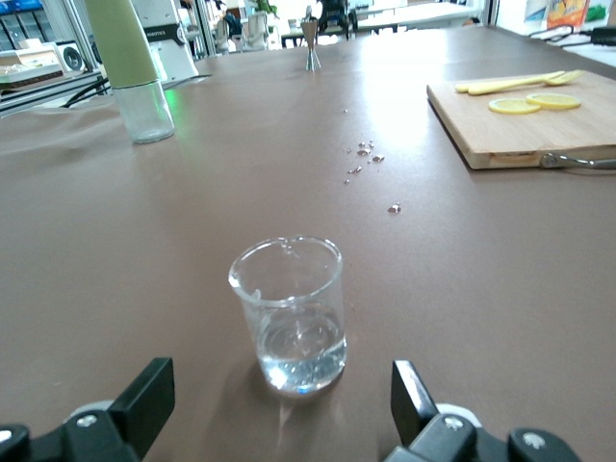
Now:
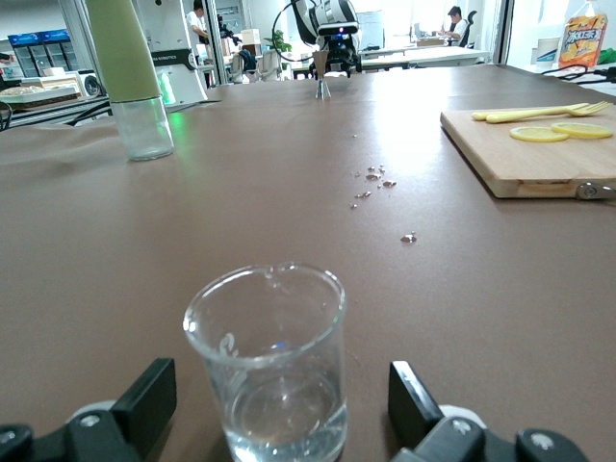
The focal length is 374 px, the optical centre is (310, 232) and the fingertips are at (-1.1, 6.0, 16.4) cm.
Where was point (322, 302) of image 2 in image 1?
[325, 265]
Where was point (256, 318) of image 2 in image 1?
[277, 277]
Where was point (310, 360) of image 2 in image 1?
[317, 307]
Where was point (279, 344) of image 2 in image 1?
[294, 294]
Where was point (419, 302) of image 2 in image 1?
[402, 262]
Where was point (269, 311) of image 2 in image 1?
[286, 272]
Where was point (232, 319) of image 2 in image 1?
[260, 279]
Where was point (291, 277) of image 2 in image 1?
[300, 246]
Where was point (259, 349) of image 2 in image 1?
[281, 297]
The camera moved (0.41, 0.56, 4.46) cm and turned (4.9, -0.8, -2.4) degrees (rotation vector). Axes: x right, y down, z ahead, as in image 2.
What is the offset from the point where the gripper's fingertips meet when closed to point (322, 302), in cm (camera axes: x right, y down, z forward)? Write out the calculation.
Same point in image 1: (325, 265)
Lens distortion: small
Corrected for the turn = (325, 265) rotated by (-4.9, 0.8, 2.4) degrees = (328, 298)
Disparity in x = 328 − 322 = 6 px, too small to triangulate
Estimated depth ≈ 19.5 cm
Right of the camera = (x − centre x) × depth ÷ focal length = (322 − 310) × 19.5 ÷ 374 = 0.6 cm
Down from the camera = (y − centre y) × depth ÷ focal length = (302 − 232) × 19.5 ÷ 374 = 3.6 cm
From the fingertips = (right, down, depth) − fingertips = (0.6, 3.6, 19.5) − (-1.1, 6.0, 16.4) = (1.7, -2.4, 3.1) cm
Would closing now pinch that exact spot? no
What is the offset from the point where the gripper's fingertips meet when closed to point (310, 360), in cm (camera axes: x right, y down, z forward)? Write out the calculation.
Same point in image 1: (317, 307)
Lens distortion: small
Corrected for the turn = (317, 307) rotated by (-4.9, 0.8, 2.4) degrees = (319, 341)
Disparity in y = 341 − 360 = -19 px
Pixels from centre = 341 − 232 = 109 px
Depth = (focal length × move down − pixels from centre × move ahead) ÷ disparity = (374 × 0.56 − 109 × 4.46) ÷ (-19) = (209.44 − 486.14) ÷ (-19) = -276.7 ÷ (-19) = 14.6 cm
Right of the camera = (x − centre x) × depth ÷ focal length = (310 − 310) × 14.6 ÷ 374 = 0.0 cm
Down from the camera = (y − centre y) × depth ÷ focal length = (360 − 232) × 14.6 ÷ 374 = 5.0 cm
From the fingertips = (right, down, depth) − fingertips = (0.0, 5.0, 14.6) − (-1.1, 6.0, 16.4) = (1.1, -1.0, -1.8) cm
Would closing now pinch that exact spot? maybe
